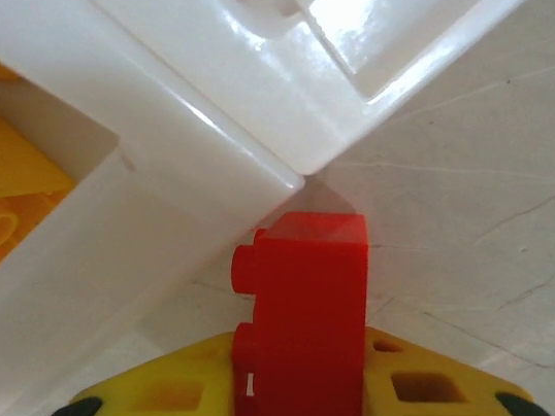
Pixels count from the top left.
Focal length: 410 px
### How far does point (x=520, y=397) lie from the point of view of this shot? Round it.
0.06 meters

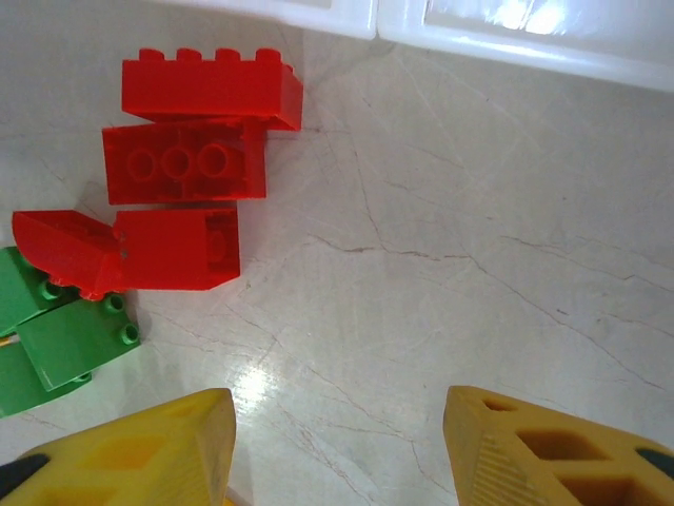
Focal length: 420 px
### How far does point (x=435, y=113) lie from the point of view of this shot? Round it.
0.17 meters

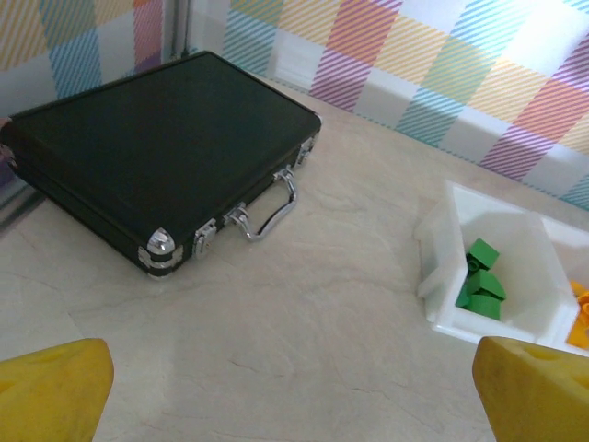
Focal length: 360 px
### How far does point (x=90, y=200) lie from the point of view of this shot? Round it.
0.30 meters

